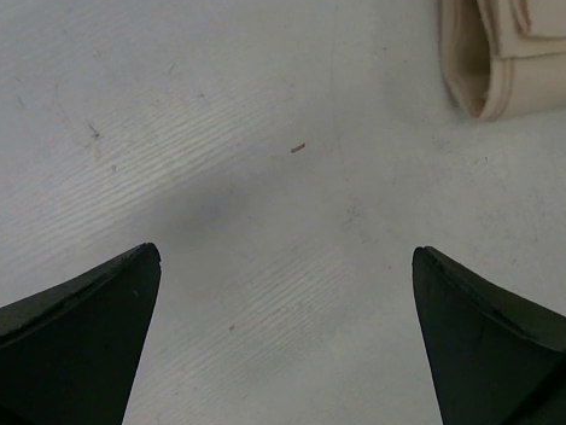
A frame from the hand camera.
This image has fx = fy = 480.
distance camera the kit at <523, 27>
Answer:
26.3 centimetres
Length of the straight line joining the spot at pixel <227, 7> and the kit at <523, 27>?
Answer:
17.6 centimetres
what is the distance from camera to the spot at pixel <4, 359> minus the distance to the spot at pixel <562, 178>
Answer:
-26.8 centimetres
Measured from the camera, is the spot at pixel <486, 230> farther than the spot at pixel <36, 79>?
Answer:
yes
